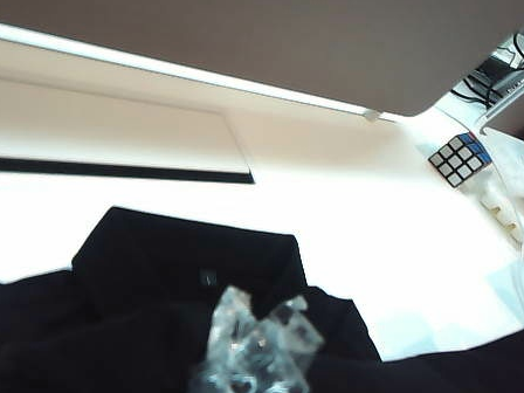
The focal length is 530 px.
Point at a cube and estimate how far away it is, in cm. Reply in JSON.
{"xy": [459, 160], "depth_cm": 80.5}
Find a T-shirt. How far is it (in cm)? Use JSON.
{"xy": [147, 289], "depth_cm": 34.8}
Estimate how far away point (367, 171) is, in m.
0.678
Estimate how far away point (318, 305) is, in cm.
43.5
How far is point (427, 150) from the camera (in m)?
0.853
